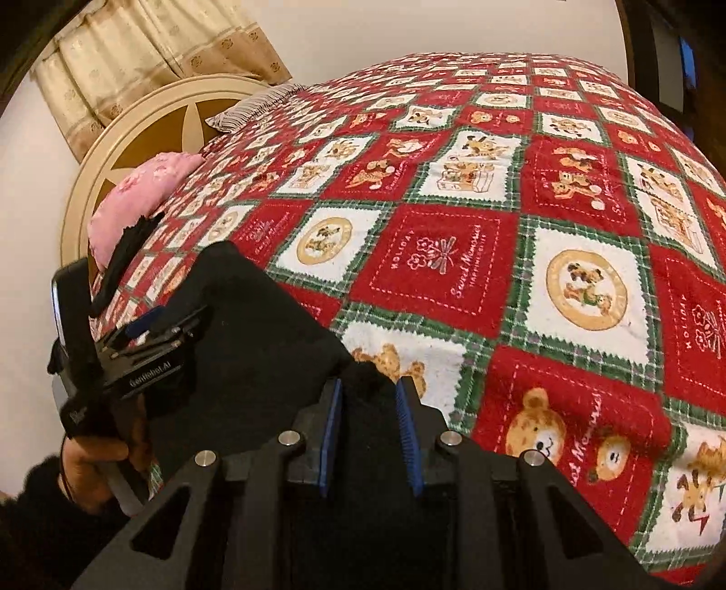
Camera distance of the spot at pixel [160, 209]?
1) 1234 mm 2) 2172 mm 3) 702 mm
3)
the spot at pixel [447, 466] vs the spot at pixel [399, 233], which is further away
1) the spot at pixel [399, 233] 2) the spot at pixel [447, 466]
1)
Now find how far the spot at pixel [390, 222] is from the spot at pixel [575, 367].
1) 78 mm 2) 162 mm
2)
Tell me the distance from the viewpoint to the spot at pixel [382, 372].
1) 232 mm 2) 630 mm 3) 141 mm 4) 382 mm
3)
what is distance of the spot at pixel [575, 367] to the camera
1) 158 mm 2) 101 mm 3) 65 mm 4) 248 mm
2)
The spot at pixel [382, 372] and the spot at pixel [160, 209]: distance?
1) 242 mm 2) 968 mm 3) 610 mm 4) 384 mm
2)
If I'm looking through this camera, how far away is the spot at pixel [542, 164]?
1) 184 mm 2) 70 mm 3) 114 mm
1)
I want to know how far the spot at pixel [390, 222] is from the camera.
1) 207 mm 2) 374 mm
1)
